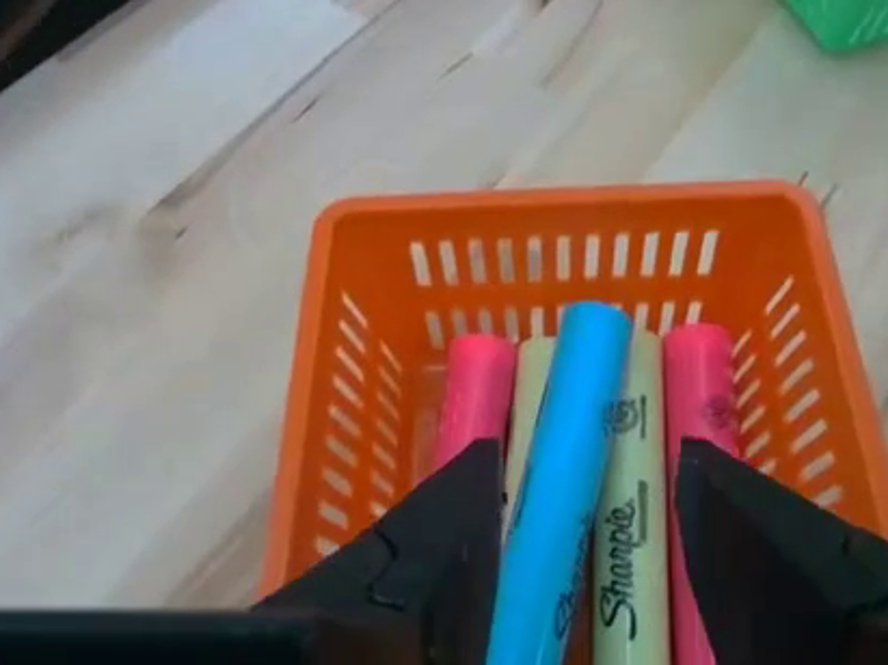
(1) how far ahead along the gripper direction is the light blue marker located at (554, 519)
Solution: ~3.0 centimetres.
